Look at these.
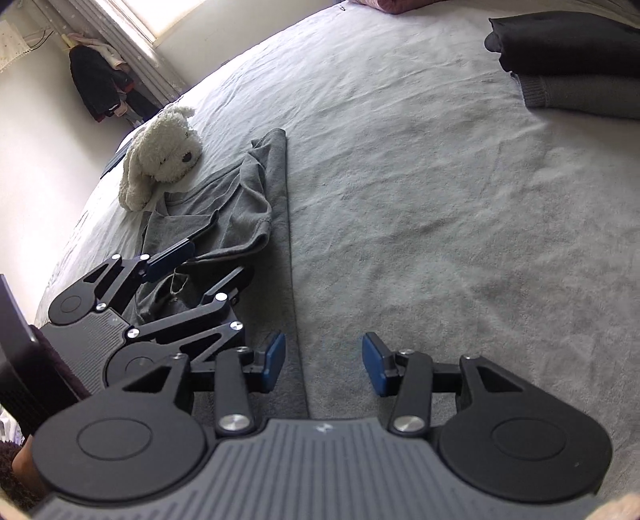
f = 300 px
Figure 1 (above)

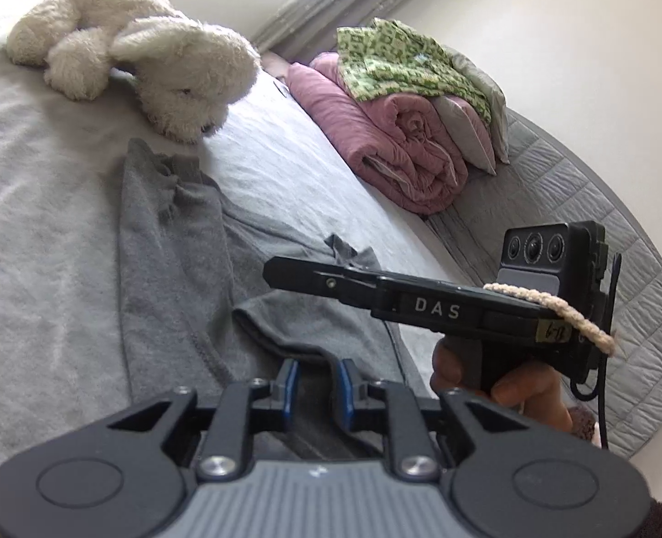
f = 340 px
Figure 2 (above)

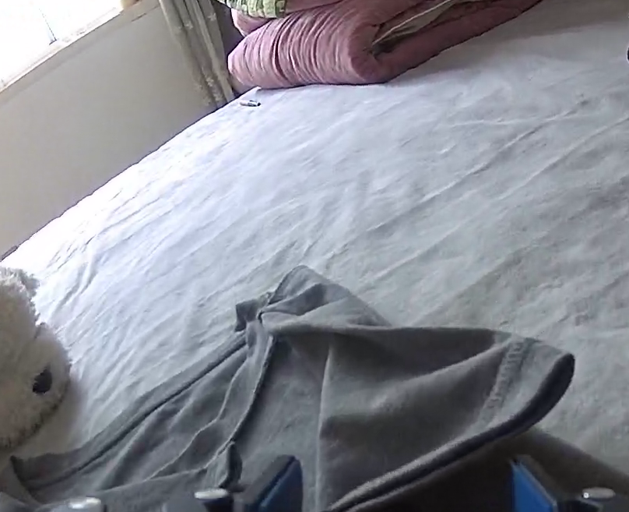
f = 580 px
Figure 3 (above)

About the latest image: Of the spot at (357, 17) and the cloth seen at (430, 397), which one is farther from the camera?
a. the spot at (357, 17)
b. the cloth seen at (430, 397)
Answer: a
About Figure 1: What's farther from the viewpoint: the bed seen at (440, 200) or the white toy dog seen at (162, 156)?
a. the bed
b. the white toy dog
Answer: b
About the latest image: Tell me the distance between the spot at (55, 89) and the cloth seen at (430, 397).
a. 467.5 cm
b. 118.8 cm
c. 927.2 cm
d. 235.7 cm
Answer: d
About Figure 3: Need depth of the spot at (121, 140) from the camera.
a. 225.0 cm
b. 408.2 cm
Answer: a
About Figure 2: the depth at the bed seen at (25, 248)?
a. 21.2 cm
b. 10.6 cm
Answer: b
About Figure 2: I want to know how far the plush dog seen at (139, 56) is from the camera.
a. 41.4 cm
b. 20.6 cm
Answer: b
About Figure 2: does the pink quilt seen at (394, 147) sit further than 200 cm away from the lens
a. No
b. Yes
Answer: a
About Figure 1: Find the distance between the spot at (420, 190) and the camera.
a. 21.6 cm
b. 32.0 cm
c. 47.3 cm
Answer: a
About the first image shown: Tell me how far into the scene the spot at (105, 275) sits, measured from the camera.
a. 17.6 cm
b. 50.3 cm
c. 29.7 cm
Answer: a
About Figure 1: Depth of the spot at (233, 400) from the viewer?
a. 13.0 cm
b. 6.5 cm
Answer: b
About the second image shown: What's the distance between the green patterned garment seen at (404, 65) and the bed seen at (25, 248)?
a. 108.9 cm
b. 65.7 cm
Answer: a
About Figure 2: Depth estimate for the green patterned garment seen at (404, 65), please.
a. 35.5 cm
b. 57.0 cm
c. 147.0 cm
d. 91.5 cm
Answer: d
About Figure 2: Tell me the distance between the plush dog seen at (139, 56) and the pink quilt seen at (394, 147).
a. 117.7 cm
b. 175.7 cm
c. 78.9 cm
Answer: c
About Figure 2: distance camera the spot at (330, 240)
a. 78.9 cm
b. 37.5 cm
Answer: b
